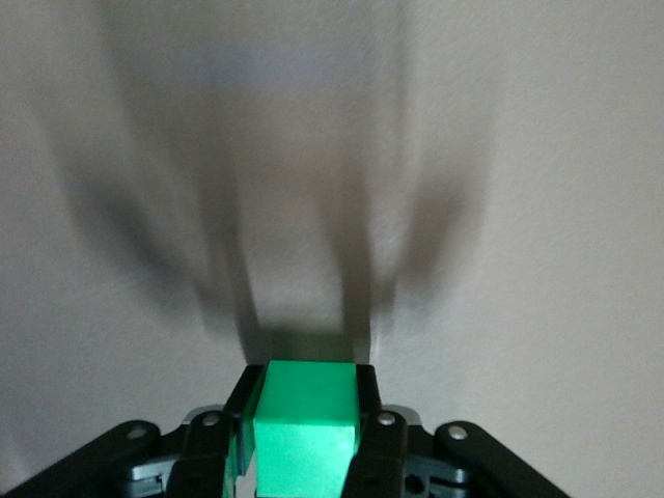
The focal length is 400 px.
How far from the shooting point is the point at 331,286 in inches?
5.85

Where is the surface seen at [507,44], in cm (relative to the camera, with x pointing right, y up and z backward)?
(4.9, 5.9, -11.3)

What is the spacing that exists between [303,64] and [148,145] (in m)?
0.06

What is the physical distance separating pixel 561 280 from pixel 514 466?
74mm

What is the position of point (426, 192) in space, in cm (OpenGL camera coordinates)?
(3.0, 2.0, -13.2)

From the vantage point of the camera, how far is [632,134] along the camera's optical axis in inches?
4.78

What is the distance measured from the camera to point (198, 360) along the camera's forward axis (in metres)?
0.17

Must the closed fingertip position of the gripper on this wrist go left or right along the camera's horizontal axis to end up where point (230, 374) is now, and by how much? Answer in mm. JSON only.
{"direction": "left", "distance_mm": 33}

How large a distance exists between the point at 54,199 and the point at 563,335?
0.19 m

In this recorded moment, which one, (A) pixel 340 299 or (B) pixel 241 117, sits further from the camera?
(A) pixel 340 299

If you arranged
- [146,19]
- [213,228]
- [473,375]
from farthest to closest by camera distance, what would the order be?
[473,375] > [213,228] > [146,19]

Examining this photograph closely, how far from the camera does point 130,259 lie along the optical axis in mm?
148

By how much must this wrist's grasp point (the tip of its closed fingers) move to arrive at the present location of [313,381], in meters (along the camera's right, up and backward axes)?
(0.003, 0.017, 0.023)

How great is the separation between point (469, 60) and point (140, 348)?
0.524ft

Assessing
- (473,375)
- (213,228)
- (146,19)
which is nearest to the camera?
(146,19)

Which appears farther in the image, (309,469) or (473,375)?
(473,375)

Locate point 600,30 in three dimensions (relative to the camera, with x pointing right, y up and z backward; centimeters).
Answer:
(7.3, 6.2, -11.0)

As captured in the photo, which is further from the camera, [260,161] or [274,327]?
[274,327]

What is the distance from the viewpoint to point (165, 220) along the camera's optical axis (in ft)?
0.46

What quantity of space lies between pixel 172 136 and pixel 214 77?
2.4 cm

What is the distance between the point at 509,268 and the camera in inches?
5.60

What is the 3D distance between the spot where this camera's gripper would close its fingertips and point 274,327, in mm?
37

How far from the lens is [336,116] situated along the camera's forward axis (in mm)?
124

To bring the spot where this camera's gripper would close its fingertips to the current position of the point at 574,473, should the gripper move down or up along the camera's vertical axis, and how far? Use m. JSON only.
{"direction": "down", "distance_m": 0.039}

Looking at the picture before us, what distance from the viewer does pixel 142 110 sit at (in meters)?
0.12

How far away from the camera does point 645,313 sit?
0.15m

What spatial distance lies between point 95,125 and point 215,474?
110mm
